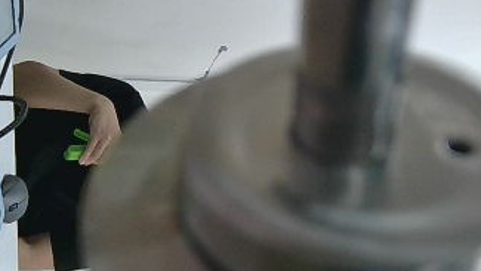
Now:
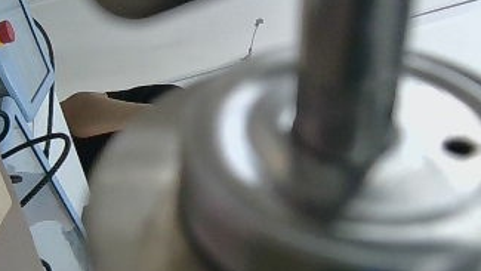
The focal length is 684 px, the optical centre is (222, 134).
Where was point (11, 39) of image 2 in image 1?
out of view
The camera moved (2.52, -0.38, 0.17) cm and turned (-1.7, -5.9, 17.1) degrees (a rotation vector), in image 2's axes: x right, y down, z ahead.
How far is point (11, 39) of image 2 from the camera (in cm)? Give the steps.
In image 1: out of view, so can't triangulate
Depth ≈ 85.8 cm
